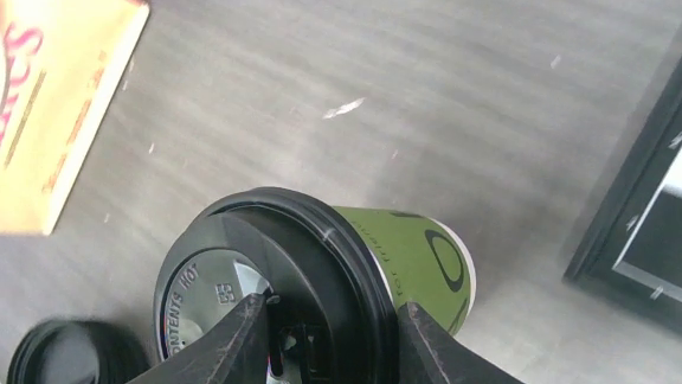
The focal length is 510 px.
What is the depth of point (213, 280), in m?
0.15
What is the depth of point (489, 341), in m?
0.26
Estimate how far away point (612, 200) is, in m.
0.21
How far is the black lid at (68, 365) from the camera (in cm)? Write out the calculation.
Physical size ≈ 9.7 cm
Edge pixels: (10, 365), (147, 365)
Apparent size = 147 - 10 = 137 px
Depth = focal length × physical size / apparent size = 510 × 9.7 / 137 = 36.1 cm
